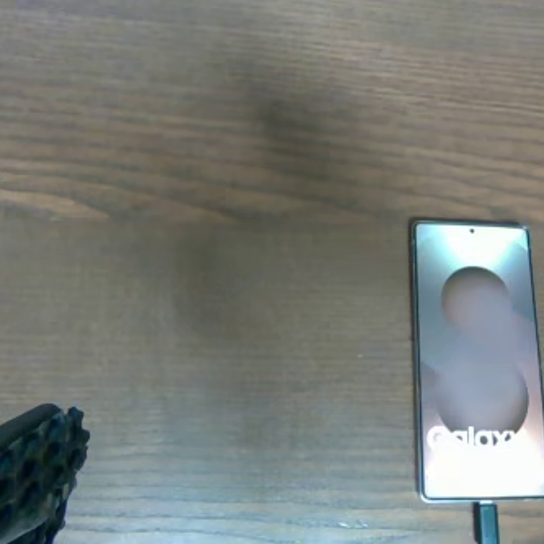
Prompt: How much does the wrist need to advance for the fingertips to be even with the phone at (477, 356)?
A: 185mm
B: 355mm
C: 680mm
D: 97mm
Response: A

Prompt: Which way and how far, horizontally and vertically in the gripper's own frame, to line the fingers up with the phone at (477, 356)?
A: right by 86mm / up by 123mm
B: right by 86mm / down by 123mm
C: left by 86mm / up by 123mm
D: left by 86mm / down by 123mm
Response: B

